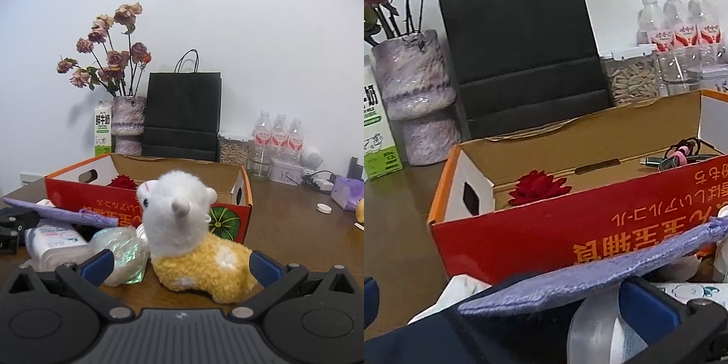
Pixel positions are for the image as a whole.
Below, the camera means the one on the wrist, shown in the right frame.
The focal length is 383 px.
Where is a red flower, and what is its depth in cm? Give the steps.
Location: (538, 187)
Opposite edges: (509, 192), (565, 178)
Size in pixels = sqrt((565 - 509)^2 + (192 - 178)^2) = 58 px
Real size: about 6.1 cm
Distance from the camera = focal length * real size / size in pixels = 383 * 6.1 / 58 = 40.3 cm
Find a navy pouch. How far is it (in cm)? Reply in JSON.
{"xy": [447, 350], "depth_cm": 18.9}
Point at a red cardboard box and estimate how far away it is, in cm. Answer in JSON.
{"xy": [605, 225], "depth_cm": 24.7}
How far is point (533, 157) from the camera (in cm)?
47.2
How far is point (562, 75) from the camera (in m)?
0.66
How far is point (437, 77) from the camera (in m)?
0.67
